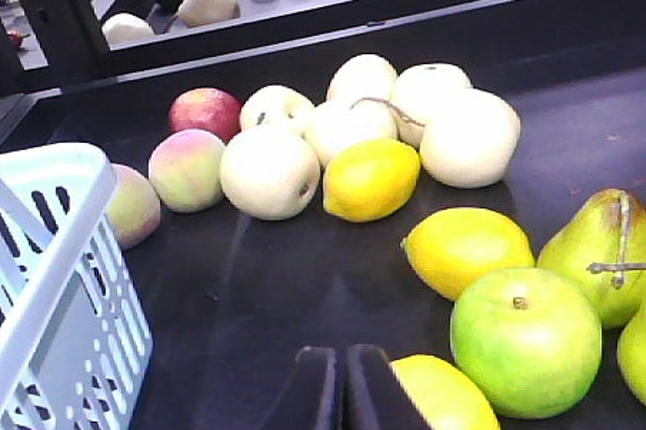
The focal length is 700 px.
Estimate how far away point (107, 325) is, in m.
0.42
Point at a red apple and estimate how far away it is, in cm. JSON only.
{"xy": [210, 109], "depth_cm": 70.7}
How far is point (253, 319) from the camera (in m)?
0.52
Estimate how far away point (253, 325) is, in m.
0.51
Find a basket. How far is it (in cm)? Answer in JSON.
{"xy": [16, 339], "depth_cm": 30.1}
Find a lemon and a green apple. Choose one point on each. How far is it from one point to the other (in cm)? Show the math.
Lemon: pixel (450, 403), depth ≈ 35.3 cm
Green apple: pixel (525, 325), depth ≈ 36.3 cm
Difference in the image plane ≈ 5.5 cm
Depth difference = 36.3 - 35.3 = 1.0 cm
Distance = sqrt(difference in the image plane^2 + depth difference^2) = sqrt(5.5^2 + 1.0^2) = 5.6 cm
